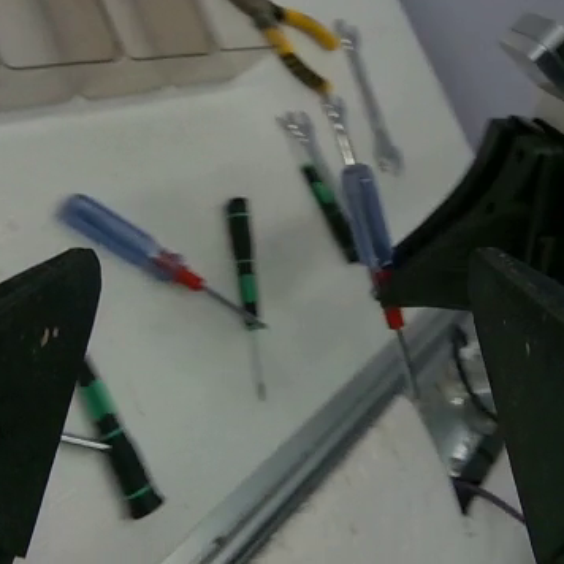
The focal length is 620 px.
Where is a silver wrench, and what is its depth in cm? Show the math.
Position in the image: (388, 159)
Endpoints: (340, 21), (394, 173)
Size in the image = sqrt((394 - 340)**2 + (173 - 21)**2) = 161 px
True size ~ 17.7 cm
Depth = focal length * true size / size in the image = 620 * 17.7 / 161 = 68.2 cm
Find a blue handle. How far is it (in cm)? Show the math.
Position in the image: (371, 235)
Endpoints: (353, 166), (380, 268)
Size in the image = sqrt((380 - 353)**2 + (268 - 166)**2) = 106 px
True size ~ 6.1 cm
Depth = focal length * true size / size in the image = 620 * 6.1 / 106 = 35.7 cm
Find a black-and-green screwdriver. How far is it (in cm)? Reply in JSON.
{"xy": [236, 208], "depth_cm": 45.8}
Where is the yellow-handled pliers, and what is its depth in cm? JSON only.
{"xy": [262, 10], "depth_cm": 55.2}
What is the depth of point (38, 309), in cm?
11.7
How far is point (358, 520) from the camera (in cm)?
43.9
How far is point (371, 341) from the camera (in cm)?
52.9
